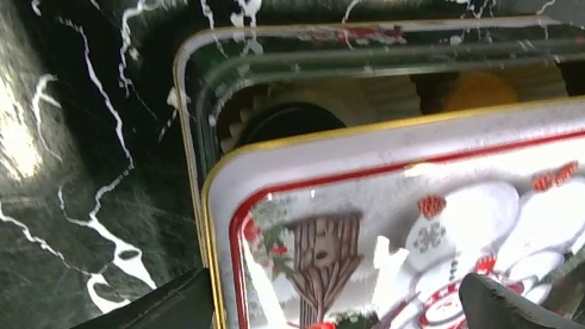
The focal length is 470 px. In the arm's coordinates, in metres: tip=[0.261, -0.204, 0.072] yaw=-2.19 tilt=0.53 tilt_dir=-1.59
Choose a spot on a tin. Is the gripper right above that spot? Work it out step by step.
Tin: at (200, 85)
Going straight down, the gripper lands at: (338, 280)
Offset right in the picture ≈ -0.030 m
Offset up in the picture ≈ 0.061 m
Picture right, in the arm's axes = (cos(yaw), sin(yaw)) = (cos(-2.19), sin(-2.19)) = (-0.580, -0.814)
Picture up, in the arm's axes = (-sin(yaw), cos(yaw)) = (0.814, -0.580)
Move = offset right × picture right + offset up × picture up = -0.030 × (-0.580, -0.814) + 0.061 × (0.814, -0.580) = (0.067, -0.011) m
New position = tip + move = (0.261, -0.204) + (0.067, -0.011) = (0.328, -0.215) m
Distance to move = √(0.067² + (-0.011)²) = 0.068 m
Lined up (within 0.02 m)? 0.068 ≥ 0.02, so no
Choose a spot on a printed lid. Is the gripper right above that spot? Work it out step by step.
Printed lid: at (439, 228)
Going straight down, the gripper lands at: (338, 280)
Offset right in the picture ≈ 0.030 m
Offset up in the picture ≈ 0.019 m
Picture right, in the arm's axes = (cos(yaw), sin(yaw)) = (cos(-2.19), sin(-2.19)) = (-0.580, -0.814)
Picture up, in the arm's axes = (-sin(yaw), cos(yaw)) = (0.814, -0.580)
Move = offset right × picture right + offset up × picture up = 0.030 × (-0.580, -0.814) + 0.019 × (0.814, -0.580) = (-0.002, -0.035) m
New position = tip + move = (0.261, -0.204) + (-0.002, -0.035) = (0.259, -0.239) m
Distance to move = √((-0.002)² + (-0.035)²) = 0.035 m
Lined up (within 0.02 m)? 0.035 ≥ 0.02, so no
